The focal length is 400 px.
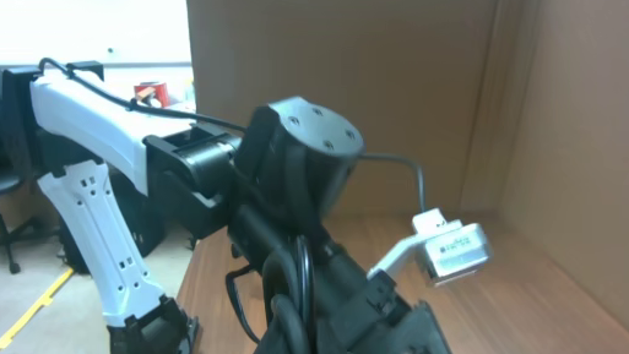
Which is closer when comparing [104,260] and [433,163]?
[104,260]

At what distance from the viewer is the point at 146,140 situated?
300 mm

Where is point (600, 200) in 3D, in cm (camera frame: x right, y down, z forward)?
(52.9, 4.4, 74.4)

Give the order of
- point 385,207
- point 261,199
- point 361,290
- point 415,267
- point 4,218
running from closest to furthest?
1. point 361,290
2. point 261,199
3. point 415,267
4. point 385,207
5. point 4,218

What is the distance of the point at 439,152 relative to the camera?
1007mm

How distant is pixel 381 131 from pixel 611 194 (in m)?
0.472

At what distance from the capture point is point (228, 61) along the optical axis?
0.911m

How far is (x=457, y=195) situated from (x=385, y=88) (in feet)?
1.144

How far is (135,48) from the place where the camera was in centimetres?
229.6

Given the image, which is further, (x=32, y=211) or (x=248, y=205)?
(x=32, y=211)

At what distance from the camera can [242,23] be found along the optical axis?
885 mm

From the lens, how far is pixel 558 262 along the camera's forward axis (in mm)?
859

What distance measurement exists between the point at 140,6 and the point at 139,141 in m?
2.276

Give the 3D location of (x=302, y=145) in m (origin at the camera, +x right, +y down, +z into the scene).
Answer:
(-0.007, -0.018, 0.234)

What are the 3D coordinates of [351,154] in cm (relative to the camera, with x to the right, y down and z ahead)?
(2.2, -1.3, 24.2)

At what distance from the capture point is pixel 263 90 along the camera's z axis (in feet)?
3.058

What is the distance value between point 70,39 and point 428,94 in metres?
2.199

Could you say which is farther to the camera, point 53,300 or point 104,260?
point 53,300

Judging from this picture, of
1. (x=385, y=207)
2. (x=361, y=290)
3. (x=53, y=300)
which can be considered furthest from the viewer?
(x=53, y=300)

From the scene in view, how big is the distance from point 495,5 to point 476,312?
653 millimetres

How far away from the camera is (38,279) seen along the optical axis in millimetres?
2136

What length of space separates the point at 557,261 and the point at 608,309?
0.146m

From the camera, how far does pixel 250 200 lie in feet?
0.911
